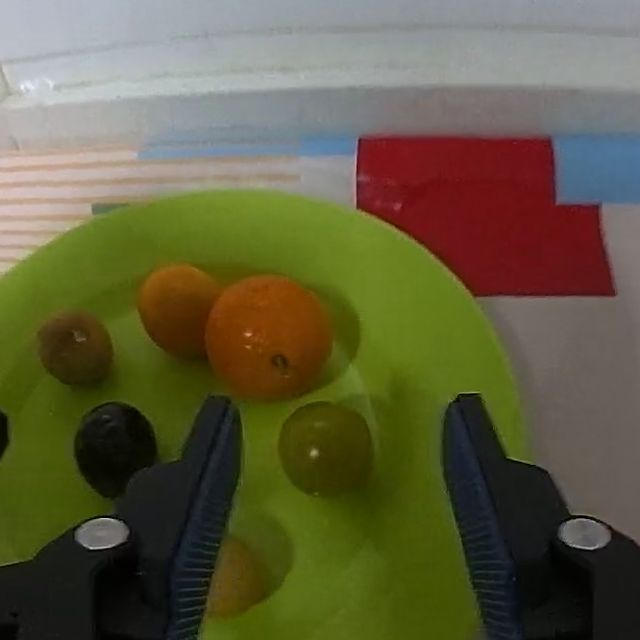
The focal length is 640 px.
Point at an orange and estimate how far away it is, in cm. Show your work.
Pixel: (270, 329)
Opposite edges: (205, 337), (331, 337)
Size in pixels = 331 - 205 = 126 px
Actual size ≈ 4.0 cm
Distance from the camera = focal length * actual size / size in pixels = 640 * 4.0 / 126 = 20.3 cm
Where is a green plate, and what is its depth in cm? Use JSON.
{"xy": [369, 611], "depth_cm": 15.1}
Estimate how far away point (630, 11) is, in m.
0.24
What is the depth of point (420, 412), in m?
0.19
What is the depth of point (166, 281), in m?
0.21
